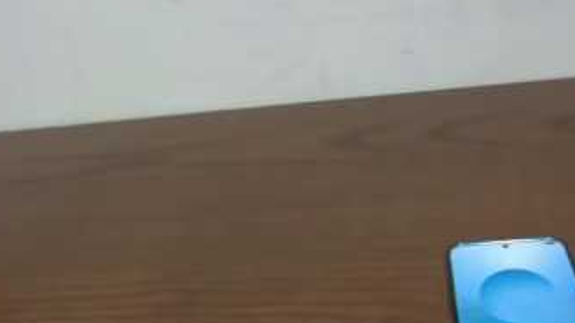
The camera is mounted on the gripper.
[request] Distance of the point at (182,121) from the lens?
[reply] The distance between the lens and the point at (182,121) is 63.1 centimeters.
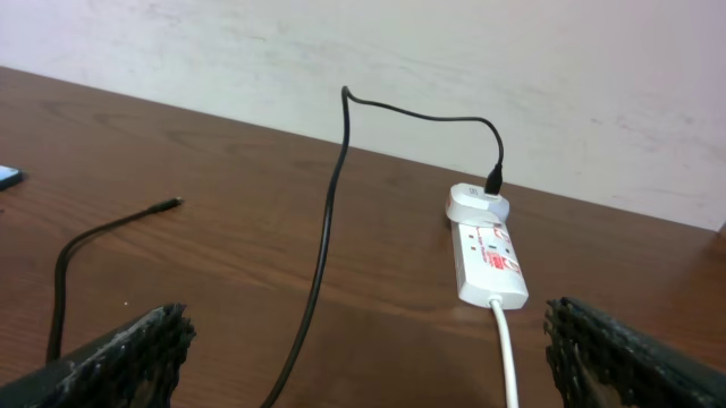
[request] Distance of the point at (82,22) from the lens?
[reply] The distance between the lens and the point at (82,22) is 57.7 centimeters.
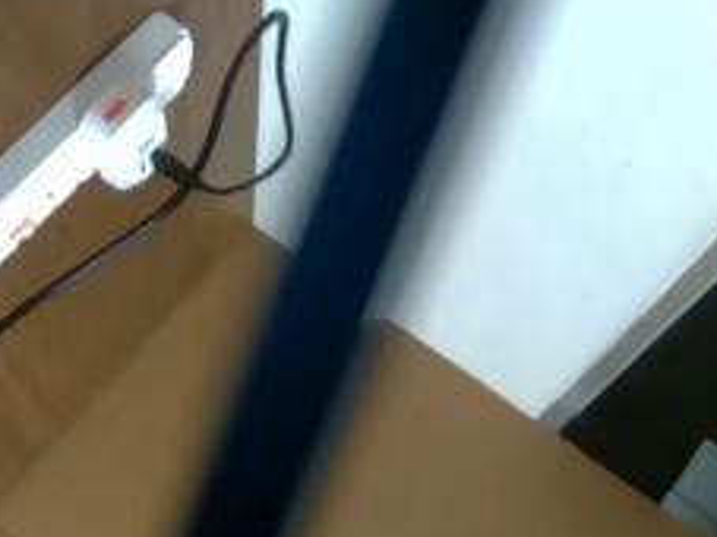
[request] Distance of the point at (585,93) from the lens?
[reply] The distance between the lens and the point at (585,93) is 68.3 centimeters.
